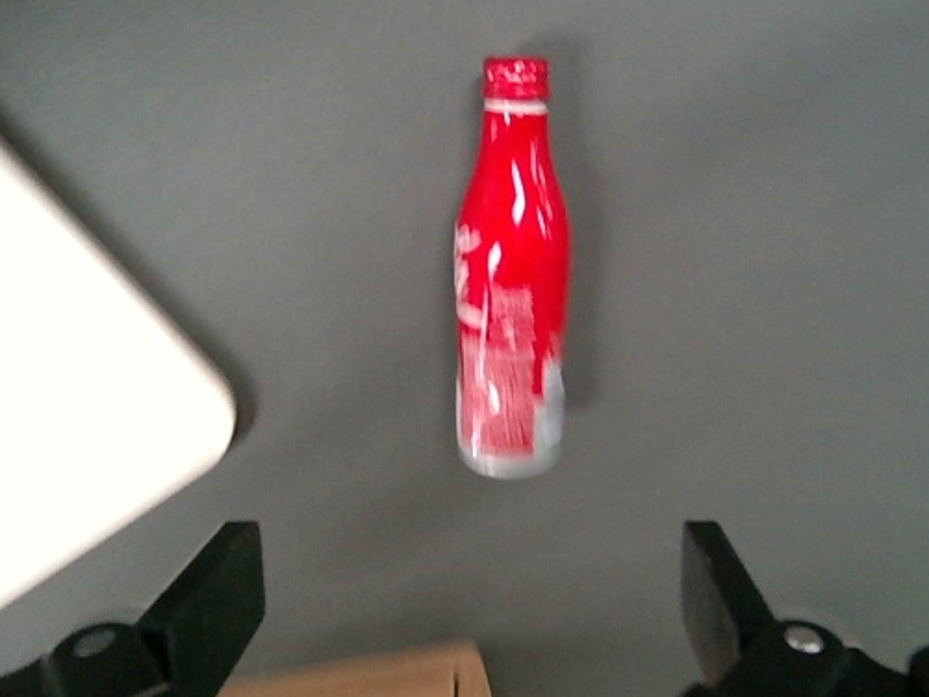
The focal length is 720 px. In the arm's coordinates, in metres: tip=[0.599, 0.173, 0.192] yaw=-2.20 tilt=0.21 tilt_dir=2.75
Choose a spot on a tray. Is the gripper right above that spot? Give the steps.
Tray: pixel (19, 399)
Spot straight below the gripper: (467, 283)
Gap right in the picture ≈ -0.231 m
Gap up in the picture ≈ -0.063 m
Picture right, in the arm's axes = (cos(yaw), sin(yaw)) = (cos(-2.20), sin(-2.20)) = (-0.589, -0.808)
Picture up, in the arm's axes = (-sin(yaw), cos(yaw)) = (0.808, -0.589)
Move = gap right * picture right + gap up * picture up = -0.231 * (-0.589, -0.808) + (-0.063) * (0.808, -0.589) = (0.085, 0.224) m
Target = tip + move = (0.599, 0.173) + (0.085, 0.224) = (0.684, 0.397) m
Distance to move = sqrt(0.085^2 + 0.224^2) = 0.240 m
Lined up (within 0.02 m)? 0.240 >= 0.02, so no
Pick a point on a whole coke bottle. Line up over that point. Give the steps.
Whole coke bottle: pixel (509, 280)
Spot straight below the gripper: (467, 283)
Gap right in the picture ≈ 0.018 m
Gap up in the picture ≈ 0.002 m
Picture right, in the arm's axes = (cos(yaw), sin(yaw)) = (cos(-2.20), sin(-2.20)) = (-0.589, -0.808)
Picture up, in the arm's axes = (-sin(yaw), cos(yaw)) = (0.808, -0.589)
Move = gap right * picture right + gap up * picture up = 0.018 * (-0.589, -0.808) + 0.002 * (0.808, -0.589) = (-0.009, -0.016) m
Target = tip + move = (0.599, 0.173) + (-0.009, -0.016) = (0.590, 0.157) m
Distance to move = sqrt((-0.009)^2 + (-0.016)^2) = 0.018 m
Lined up before moving (within 0.02 m)? 0.018 < 0.02, so yes
